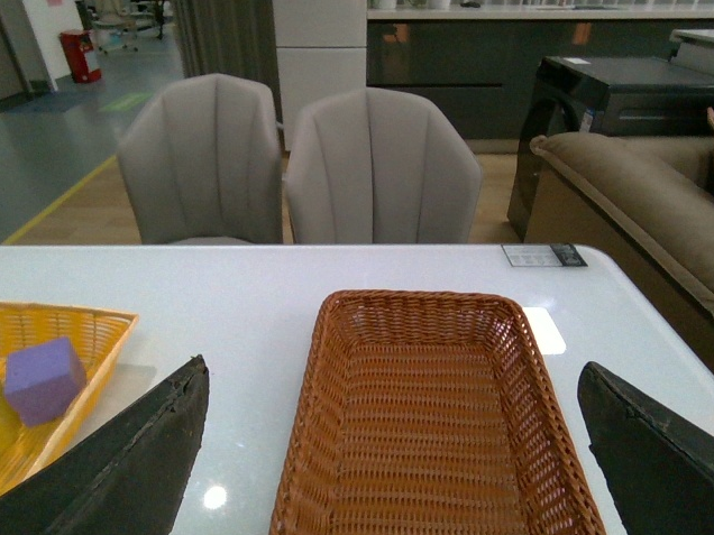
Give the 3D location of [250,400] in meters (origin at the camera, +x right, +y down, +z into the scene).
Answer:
(-0.122, 0.154, 0.513)

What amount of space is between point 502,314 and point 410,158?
577 millimetres

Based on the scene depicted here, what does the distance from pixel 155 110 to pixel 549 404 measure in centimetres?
113.9

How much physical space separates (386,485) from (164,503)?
0.39 meters

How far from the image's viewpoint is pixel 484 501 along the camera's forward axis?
41.4cm

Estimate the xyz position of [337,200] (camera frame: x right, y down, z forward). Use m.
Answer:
(-0.046, -0.160, 1.069)

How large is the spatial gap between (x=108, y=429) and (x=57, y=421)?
50.8 centimetres

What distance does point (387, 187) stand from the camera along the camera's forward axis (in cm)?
107.1

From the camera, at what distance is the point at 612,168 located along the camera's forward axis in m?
1.26

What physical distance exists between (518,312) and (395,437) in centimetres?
21.7

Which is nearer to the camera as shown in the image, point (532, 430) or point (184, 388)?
point (184, 388)

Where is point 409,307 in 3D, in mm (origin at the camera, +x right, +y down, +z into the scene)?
(67, 52, 576)

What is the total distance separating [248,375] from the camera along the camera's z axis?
54.6 cm

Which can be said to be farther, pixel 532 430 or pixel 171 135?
pixel 171 135

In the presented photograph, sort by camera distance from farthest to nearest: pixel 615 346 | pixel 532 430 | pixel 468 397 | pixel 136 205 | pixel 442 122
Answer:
pixel 136 205, pixel 442 122, pixel 615 346, pixel 468 397, pixel 532 430

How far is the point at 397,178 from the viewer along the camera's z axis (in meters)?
1.06

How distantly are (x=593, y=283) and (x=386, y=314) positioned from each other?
0.40 metres

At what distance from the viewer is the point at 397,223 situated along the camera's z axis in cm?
110.8

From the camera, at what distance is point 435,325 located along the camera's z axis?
0.59 metres

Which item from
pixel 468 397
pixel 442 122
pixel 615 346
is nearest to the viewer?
pixel 468 397

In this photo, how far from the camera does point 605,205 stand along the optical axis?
1.24 metres

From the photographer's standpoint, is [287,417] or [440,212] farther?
[440,212]

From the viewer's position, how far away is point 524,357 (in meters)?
0.50
